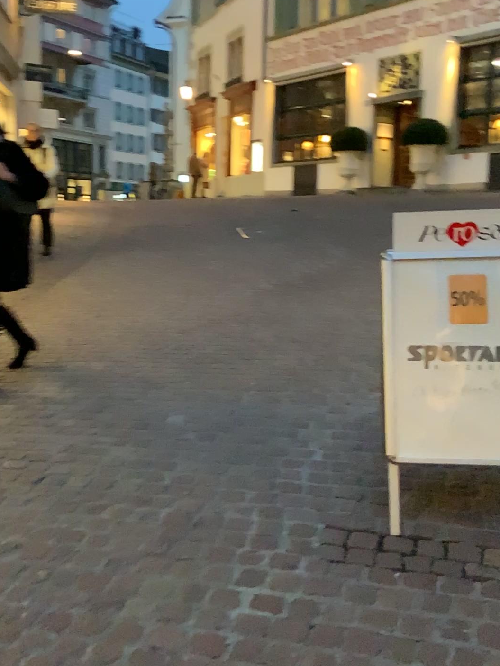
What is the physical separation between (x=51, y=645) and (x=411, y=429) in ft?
4.42

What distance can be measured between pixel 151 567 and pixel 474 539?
1.07 meters

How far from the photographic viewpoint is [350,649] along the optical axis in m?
2.03

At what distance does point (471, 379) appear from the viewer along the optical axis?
2.62 metres

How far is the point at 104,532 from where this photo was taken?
2.69m

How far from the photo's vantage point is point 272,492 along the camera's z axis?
2932mm

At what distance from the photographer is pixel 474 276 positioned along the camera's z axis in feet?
8.67

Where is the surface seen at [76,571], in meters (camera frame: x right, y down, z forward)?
(-0.56, 0.77, 2.44)

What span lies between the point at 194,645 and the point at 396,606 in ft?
1.94

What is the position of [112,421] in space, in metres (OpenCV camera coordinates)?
(-0.68, 0.44, 3.72)

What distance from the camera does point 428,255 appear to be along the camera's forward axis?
8.82 feet

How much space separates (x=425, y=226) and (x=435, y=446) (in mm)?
775

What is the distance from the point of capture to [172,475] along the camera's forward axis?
3.11m

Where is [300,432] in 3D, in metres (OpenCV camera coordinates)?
(0.23, 0.46, 3.50)

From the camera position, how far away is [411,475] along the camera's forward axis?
2918mm

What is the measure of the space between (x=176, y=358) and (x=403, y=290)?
7.72 ft

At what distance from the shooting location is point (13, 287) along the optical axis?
437 centimetres
